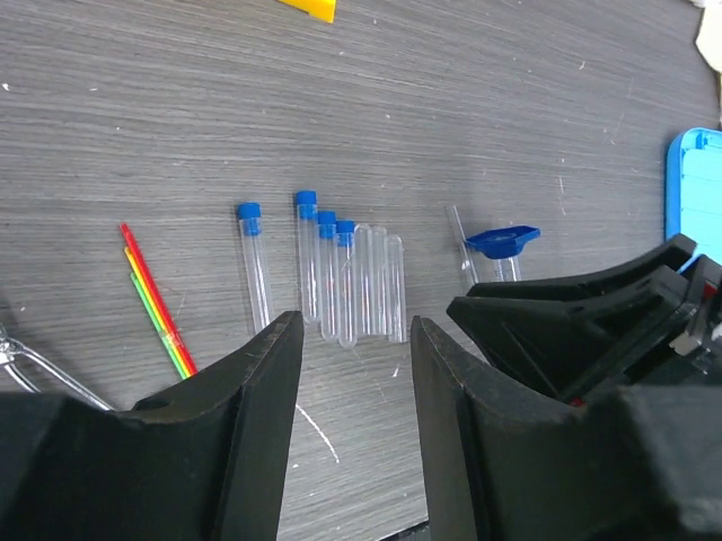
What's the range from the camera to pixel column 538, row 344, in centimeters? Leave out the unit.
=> 23.3
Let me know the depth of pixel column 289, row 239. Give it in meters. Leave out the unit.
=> 0.282
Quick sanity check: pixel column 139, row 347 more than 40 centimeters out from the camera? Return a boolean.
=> false
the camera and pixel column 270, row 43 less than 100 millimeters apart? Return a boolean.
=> false
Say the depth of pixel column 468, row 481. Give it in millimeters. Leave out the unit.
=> 70
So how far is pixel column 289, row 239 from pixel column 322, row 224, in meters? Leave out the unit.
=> 0.024
